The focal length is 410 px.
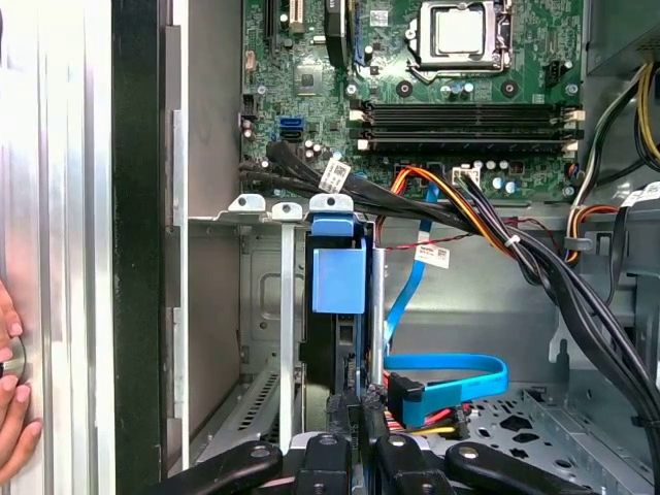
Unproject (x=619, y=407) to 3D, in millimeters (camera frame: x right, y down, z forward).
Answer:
(179, 95, 249)

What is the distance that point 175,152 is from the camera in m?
0.16

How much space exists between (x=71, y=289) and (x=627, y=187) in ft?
1.46

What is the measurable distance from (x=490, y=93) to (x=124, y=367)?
285 mm

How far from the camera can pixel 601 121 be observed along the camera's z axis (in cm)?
28.4

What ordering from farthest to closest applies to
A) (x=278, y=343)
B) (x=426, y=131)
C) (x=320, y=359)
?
(x=278, y=343)
(x=426, y=131)
(x=320, y=359)

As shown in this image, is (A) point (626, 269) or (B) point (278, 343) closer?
(A) point (626, 269)

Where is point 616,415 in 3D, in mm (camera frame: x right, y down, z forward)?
(178, 100, 250)

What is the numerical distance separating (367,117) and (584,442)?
0.813 feet

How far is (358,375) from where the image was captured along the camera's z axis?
172mm

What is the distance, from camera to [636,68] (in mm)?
281

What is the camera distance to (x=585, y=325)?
198 millimetres

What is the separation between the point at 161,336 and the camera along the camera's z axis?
155 millimetres

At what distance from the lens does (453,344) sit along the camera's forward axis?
319 millimetres

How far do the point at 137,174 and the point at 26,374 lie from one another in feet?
0.98

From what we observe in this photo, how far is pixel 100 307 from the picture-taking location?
339 millimetres

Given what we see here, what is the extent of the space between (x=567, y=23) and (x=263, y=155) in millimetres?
237

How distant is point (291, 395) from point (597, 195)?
0.27 metres

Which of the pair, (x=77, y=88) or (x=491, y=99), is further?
(x=77, y=88)

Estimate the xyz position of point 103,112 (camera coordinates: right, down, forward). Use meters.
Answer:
(-0.184, -0.115, 0.332)

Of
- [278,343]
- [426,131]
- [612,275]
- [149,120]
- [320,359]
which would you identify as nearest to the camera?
[149,120]

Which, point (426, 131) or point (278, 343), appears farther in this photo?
point (278, 343)

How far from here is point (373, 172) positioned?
11.74 inches
